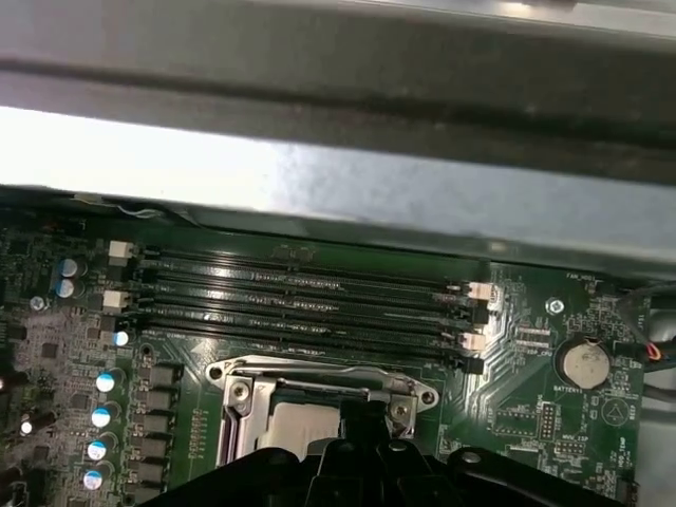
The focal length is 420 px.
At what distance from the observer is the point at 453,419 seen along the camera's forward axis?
0.185 meters

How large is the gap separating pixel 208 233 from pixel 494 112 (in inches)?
6.48

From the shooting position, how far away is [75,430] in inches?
7.21

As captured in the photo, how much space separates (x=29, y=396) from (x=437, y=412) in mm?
181

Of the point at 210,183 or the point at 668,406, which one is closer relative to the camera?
the point at 210,183

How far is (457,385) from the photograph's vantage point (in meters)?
0.185

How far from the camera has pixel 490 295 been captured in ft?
0.552

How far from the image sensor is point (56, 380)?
0.184 m

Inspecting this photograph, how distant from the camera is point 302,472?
0.355ft

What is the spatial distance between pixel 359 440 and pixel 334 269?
0.080 metres

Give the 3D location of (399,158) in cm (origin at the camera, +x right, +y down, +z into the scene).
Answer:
(0.6, -0.9, 3.7)

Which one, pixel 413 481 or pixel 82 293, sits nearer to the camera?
pixel 413 481

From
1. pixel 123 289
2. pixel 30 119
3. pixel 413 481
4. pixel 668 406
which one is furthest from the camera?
pixel 668 406

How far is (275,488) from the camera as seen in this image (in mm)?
100

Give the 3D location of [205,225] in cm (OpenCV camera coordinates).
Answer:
(-5.8, -1.5, 18.8)

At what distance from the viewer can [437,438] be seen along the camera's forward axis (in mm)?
184

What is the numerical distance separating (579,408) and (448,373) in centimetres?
6.1

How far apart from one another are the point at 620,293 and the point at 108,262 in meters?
0.230

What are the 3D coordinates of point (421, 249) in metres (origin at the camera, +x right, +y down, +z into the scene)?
(0.038, -0.004, 0.185)

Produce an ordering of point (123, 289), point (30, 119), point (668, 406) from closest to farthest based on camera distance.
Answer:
point (30, 119) → point (123, 289) → point (668, 406)

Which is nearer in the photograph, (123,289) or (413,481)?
(413,481)

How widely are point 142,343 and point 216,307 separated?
0.037m

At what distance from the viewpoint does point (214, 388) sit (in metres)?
0.184
